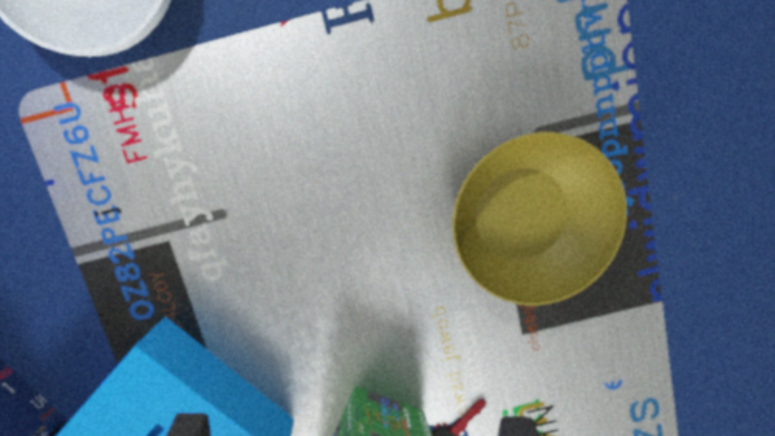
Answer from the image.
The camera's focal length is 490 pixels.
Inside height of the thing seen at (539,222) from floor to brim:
2.7 centimeters
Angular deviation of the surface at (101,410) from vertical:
90 deg
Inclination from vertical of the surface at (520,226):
90 deg
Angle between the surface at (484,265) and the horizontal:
50 deg
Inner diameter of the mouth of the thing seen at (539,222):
9.1 centimeters
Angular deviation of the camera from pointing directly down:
10 deg
